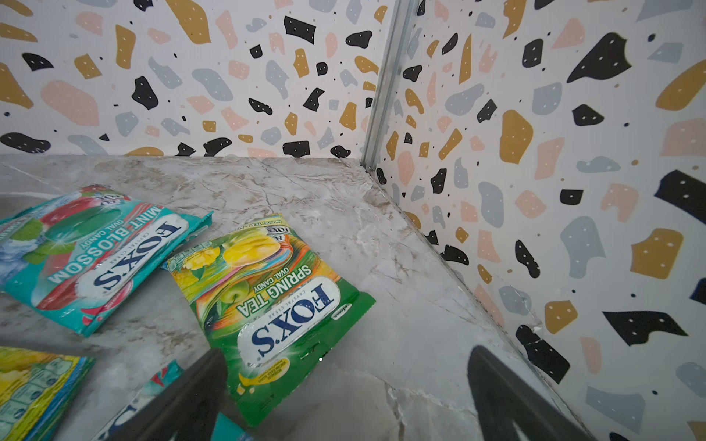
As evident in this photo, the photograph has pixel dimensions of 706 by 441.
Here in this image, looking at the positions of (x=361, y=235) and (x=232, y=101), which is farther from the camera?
(x=232, y=101)

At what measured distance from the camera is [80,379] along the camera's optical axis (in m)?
0.157

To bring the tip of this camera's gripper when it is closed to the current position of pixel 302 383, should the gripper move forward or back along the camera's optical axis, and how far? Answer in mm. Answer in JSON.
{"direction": "forward", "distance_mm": 99}

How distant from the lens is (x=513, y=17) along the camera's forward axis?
301 mm

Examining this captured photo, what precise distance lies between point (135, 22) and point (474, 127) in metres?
0.490

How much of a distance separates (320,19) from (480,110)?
0.294 metres

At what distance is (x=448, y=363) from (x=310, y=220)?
0.226 metres

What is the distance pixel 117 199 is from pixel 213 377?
26.8 cm

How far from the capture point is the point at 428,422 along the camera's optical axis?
19.0 cm

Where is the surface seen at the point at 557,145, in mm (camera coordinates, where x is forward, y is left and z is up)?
(269, -229, 75)

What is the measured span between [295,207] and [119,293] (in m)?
0.211

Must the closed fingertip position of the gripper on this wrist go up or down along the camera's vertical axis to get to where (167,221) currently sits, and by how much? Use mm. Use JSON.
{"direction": "up", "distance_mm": 48}

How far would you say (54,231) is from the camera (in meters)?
0.212

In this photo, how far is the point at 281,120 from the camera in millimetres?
479

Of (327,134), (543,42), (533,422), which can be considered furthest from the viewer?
(327,134)

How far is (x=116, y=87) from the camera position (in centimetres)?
36.6

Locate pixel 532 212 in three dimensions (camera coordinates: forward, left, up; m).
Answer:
(0.294, -0.221, 0.007)

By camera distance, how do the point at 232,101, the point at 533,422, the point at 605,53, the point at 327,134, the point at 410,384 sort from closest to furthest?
the point at 533,422 → the point at 410,384 → the point at 605,53 → the point at 232,101 → the point at 327,134

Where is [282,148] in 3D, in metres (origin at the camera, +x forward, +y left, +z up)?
(0.510, 0.134, 0.135)

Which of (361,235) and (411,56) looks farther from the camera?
(411,56)

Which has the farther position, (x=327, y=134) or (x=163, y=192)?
(x=327, y=134)

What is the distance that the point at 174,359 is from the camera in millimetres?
188

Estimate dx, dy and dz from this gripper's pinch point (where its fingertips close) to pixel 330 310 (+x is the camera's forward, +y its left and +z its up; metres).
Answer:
(0.132, 0.014, -0.029)

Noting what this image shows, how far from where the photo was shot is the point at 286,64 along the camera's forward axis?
0.429m

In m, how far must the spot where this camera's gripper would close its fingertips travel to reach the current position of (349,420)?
0.123

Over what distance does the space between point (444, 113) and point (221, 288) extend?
1.277ft

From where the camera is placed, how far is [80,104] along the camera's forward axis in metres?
0.362
